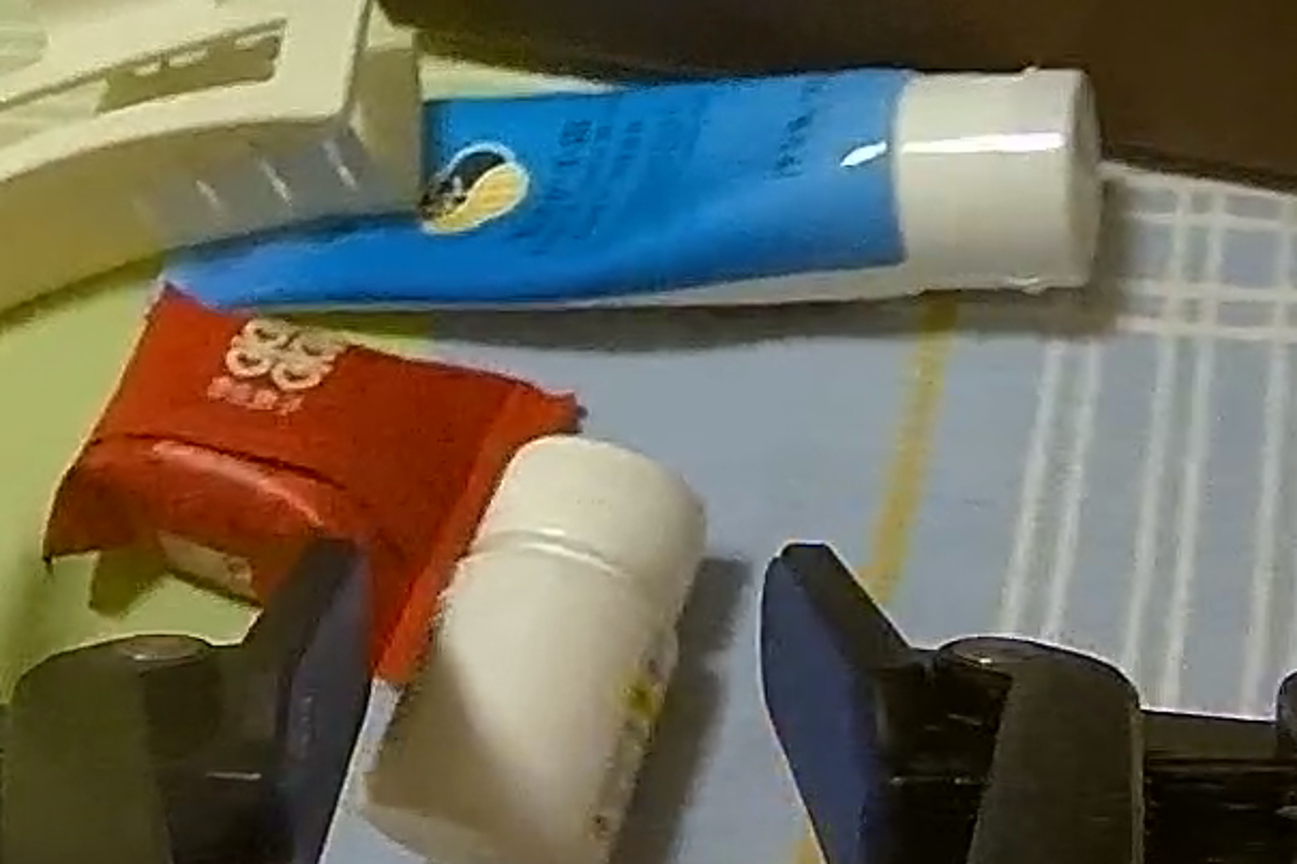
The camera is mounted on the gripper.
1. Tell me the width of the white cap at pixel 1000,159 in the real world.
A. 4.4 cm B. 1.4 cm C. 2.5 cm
C. 2.5 cm
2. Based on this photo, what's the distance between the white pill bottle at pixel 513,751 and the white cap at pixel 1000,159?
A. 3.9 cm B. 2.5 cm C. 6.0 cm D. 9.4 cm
D. 9.4 cm
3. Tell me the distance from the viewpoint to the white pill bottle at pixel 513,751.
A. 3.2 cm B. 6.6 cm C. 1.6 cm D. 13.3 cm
D. 13.3 cm
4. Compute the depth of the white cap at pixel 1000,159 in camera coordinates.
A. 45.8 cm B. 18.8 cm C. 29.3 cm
B. 18.8 cm
